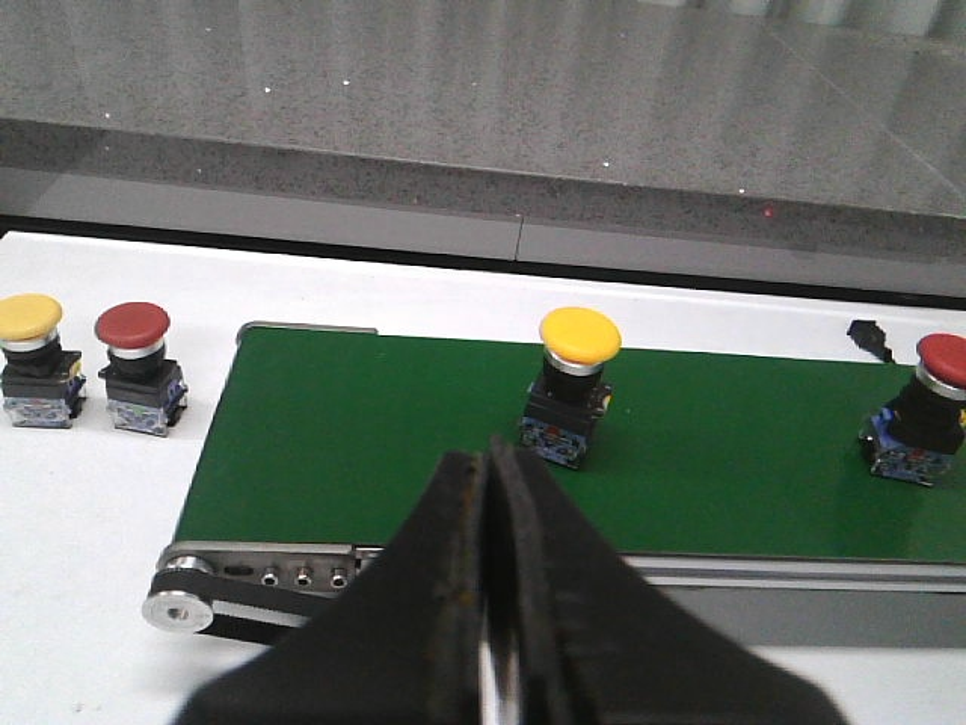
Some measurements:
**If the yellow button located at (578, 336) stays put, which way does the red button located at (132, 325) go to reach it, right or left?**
right

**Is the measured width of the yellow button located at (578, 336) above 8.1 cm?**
No

